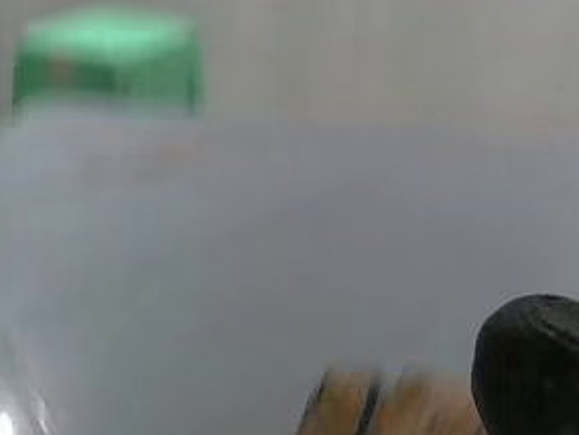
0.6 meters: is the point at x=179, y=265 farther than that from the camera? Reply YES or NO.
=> NO.
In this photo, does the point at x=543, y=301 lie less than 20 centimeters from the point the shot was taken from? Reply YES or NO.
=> YES.
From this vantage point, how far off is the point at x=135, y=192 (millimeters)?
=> 469 millimeters.
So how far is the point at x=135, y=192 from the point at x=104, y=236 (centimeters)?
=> 6 centimeters.
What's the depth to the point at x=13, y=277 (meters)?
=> 0.37 meters.
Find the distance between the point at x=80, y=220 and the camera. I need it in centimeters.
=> 43 centimeters.
